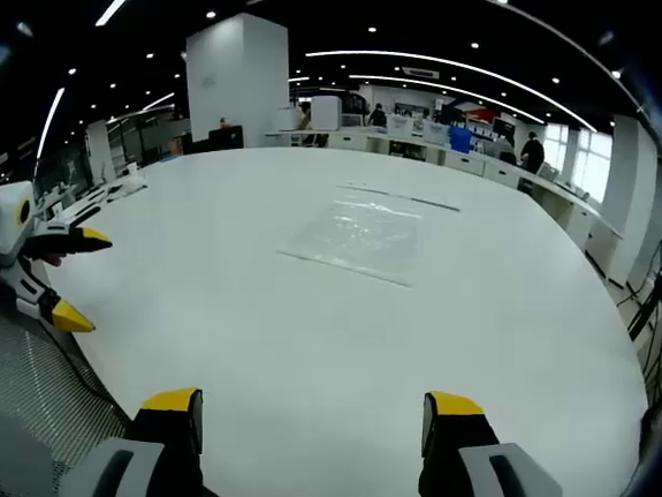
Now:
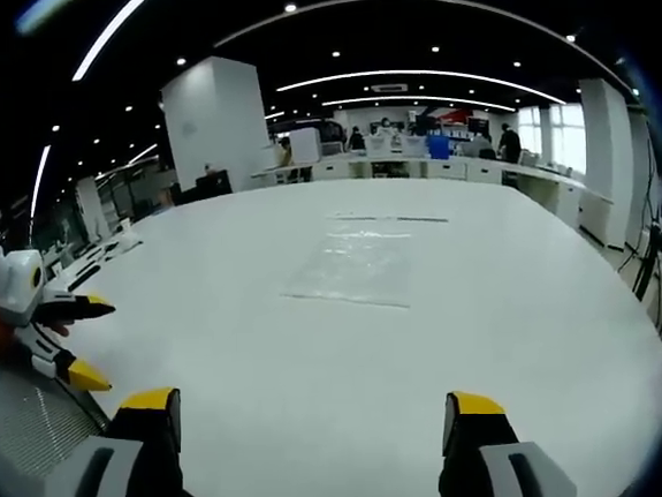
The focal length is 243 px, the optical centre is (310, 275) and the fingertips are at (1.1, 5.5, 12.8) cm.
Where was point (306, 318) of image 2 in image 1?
[304, 281]
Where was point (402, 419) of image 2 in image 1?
[389, 403]
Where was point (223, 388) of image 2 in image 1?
[211, 344]
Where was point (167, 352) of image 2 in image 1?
[157, 300]
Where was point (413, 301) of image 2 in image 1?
[416, 282]
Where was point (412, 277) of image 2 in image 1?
[418, 258]
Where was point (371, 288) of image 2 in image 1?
[375, 262]
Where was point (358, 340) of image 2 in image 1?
[355, 312]
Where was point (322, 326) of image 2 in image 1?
[320, 292]
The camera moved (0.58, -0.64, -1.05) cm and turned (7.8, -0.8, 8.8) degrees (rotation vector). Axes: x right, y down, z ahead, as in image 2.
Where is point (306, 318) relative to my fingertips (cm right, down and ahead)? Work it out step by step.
In image 1: (304, 281)
Lens distortion: small
Corrected for the turn = (304, 281) rotated by (-7.8, 0.8, -8.8) degrees = (311, 315)
Disparity in x = 311 - 306 = 5 px, too small to triangulate
Estimated depth: about 28.4 cm
Right of the camera = (x - centre x) * depth / focal length = (306 - 310) * 28.4 / 243 = -0.5 cm
Down from the camera = (y - centre y) * depth / focal length = (318 - 275) * 28.4 / 243 = 5.0 cm
From the fingertips = (right, down, depth) - fingertips = (-0.5, 5.0, 28.4) - (1.1, 5.5, 12.8) = (-1.6, -0.5, 15.6) cm
Would the fingertips close on that exact spot? no
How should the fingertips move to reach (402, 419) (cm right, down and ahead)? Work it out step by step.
In image 1: (389, 403)
Lens distortion: too large to triangulate
Estimated depth: about 15.6 cm
Right of the camera: about 7.1 cm
Down from the camera: about 11.1 cm
From the fingertips = (right, down, depth) - fingertips = (7.1, 11.1, 15.6) - (1.1, 5.5, 12.8) = (6.0, 5.6, 2.8) cm
Would the fingertips close on that exact spot? no
